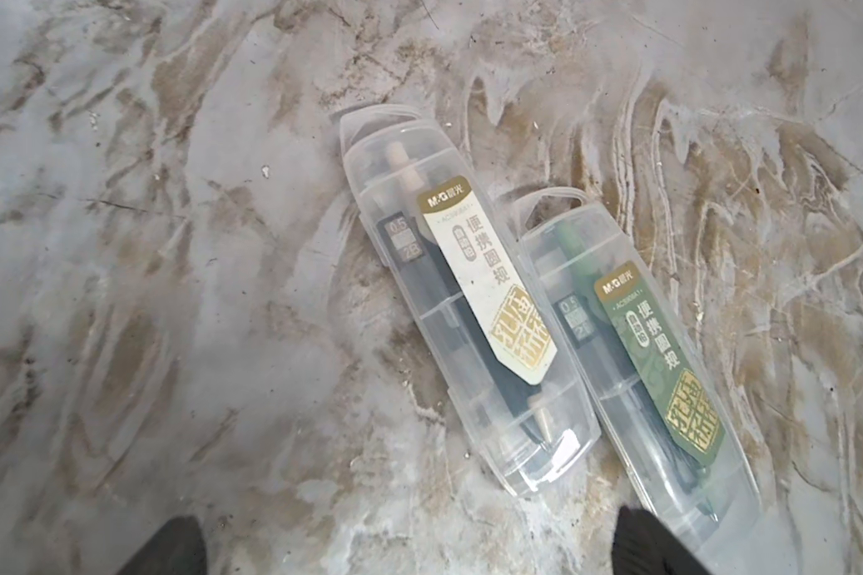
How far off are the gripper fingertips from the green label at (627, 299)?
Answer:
About 142 mm.
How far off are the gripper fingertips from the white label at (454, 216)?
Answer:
About 119 mm.
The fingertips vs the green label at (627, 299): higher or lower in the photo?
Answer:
Lower.
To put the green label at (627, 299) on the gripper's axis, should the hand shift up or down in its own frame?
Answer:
Down.
